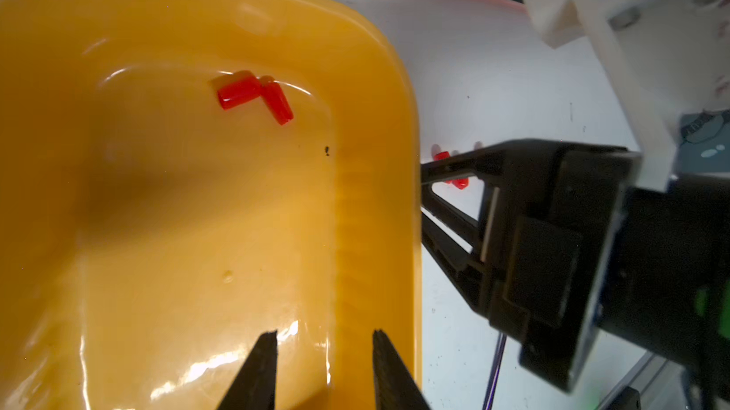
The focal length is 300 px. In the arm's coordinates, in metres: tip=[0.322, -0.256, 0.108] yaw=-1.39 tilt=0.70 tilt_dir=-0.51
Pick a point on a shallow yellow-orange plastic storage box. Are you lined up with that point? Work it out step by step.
Shallow yellow-orange plastic storage box: at (148, 227)
Spot straight below the gripper: (253, 278)
Gap right in the picture ≈ -0.053 m
Gap up in the picture ≈ 0.030 m
Picture right, in the arm's axes = (cos(yaw), sin(yaw)) = (cos(-1.39), sin(-1.39)) = (0.180, -0.984)
Picture up, in the arm's axes = (-sin(yaw), cos(yaw)) = (0.984, 0.180)
Move = gap right · picture right + gap up · picture up = -0.053 · (0.180, -0.984) + 0.030 · (0.984, 0.180) = (0.020, 0.058) m
Target = tip + move = (0.322, -0.256) + (0.020, 0.058) = (0.342, -0.198) m
Distance to move = √(0.020² + 0.058²) = 0.061 m
Lined up (within 0.02 m)? 0.061 ≥ 0.02, so no
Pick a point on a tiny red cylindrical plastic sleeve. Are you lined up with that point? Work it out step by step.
Tiny red cylindrical plastic sleeve: at (239, 92)
Spot straight below the gripper: (253, 278)
Gap right in the picture ≈ -0.012 m
Gap up in the picture ≈ 0.098 m
Picture right, in the arm's axes = (cos(yaw), sin(yaw)) = (cos(-1.39), sin(-1.39)) = (0.180, -0.984)
Picture up, in the arm's axes = (-sin(yaw), cos(yaw)) = (0.984, 0.180)
Move = gap right · picture right + gap up · picture up = -0.012 · (0.180, -0.984) + 0.098 · (0.984, 0.180) = (0.094, 0.029) m
Target = tip + move = (0.322, -0.256) + (0.094, 0.029) = (0.416, -0.227) m
Distance to move = √(0.094² + 0.029²) = 0.098 m
Lined up (within 0.02 m)? 0.098 ≥ 0.02, so no
